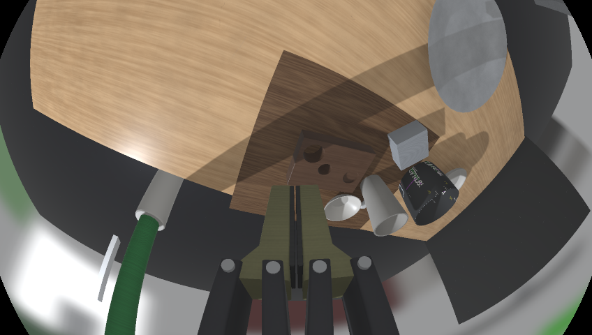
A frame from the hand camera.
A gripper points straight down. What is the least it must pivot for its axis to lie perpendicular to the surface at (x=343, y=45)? About 0°.
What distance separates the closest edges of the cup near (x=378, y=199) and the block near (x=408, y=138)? About 4.4 cm.
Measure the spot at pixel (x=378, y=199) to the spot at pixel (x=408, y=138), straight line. About 12.3 cm.
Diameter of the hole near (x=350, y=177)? About 3.1 cm.
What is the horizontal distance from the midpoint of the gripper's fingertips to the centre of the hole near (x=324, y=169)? About 15.1 cm.
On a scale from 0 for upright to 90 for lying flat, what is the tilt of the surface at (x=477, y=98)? About 69°.
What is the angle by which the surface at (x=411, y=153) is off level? About 0°.
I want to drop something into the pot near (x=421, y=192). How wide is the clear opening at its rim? About 12.1 cm.
